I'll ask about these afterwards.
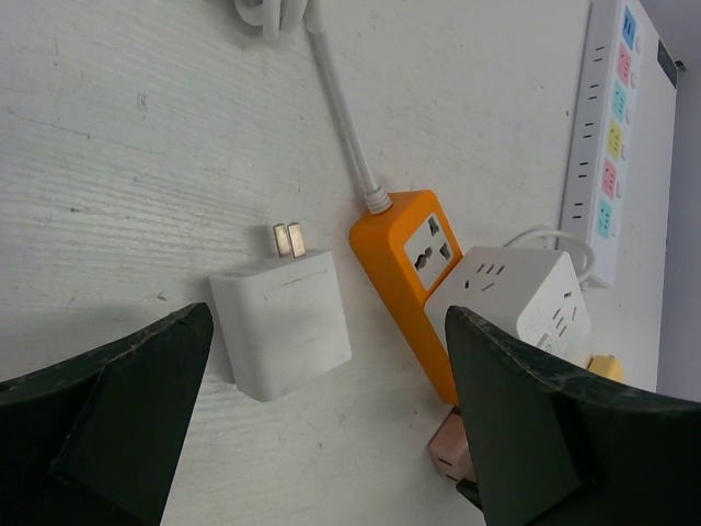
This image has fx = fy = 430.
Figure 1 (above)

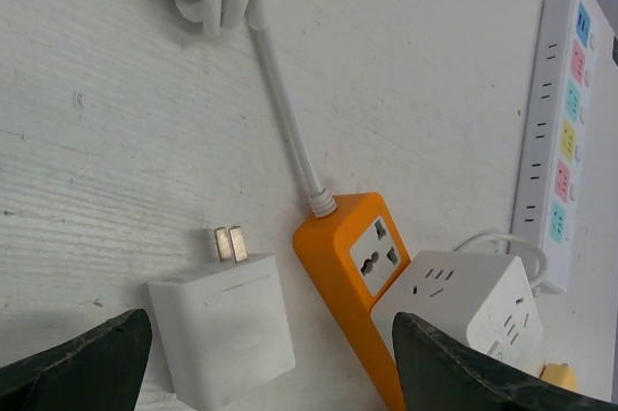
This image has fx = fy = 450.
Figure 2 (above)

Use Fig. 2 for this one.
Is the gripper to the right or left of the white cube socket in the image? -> left
